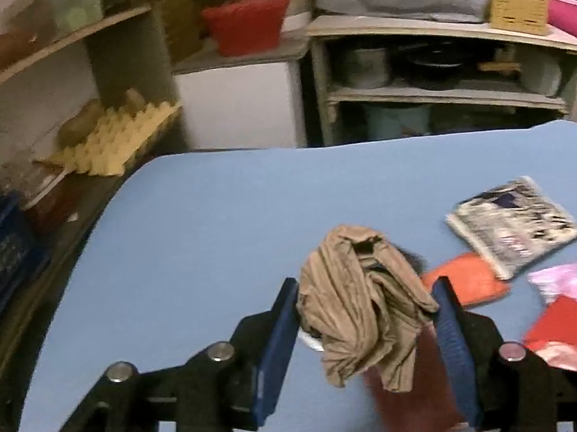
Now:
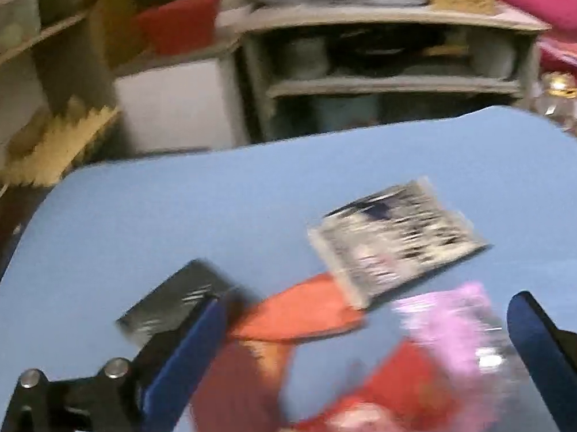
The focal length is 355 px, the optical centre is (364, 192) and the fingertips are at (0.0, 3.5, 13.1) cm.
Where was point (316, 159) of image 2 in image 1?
[419, 158]
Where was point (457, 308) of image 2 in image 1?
out of view
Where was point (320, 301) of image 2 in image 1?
[471, 274]
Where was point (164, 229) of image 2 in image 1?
[270, 219]
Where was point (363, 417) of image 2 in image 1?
[550, 353]
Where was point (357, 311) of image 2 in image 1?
[504, 281]
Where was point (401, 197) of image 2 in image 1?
[519, 191]
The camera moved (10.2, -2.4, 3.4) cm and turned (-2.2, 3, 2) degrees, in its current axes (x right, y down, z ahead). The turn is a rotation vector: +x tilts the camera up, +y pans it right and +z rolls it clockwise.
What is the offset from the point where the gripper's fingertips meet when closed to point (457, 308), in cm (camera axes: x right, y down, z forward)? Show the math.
Same point in image 1: out of view, so can't triangulate
Depth by eye ≈ 21.5 cm
Right of the camera ≈ 6.0 cm
Down from the camera ≈ 7.5 cm
Offset = (right, down, depth) - fingertips = (6.0, 7.5, 21.5) - (0.0, 3.5, 13.1) = (6.0, 4.0, 8.4) cm
Between the fingers? no
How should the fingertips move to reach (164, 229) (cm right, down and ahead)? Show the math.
Same point in image 1: (270, 219)
Lens distortion: too large to triangulate
Depth by eye ≈ 30.2 cm
Right of the camera ≈ -19.3 cm
Down from the camera ≈ 3.6 cm
Offset = (right, down, depth) - fingertips = (-19.3, 3.6, 30.2) - (0.0, 3.5, 13.1) = (-19.3, 0.1, 17.1) cm
Between the fingers? no
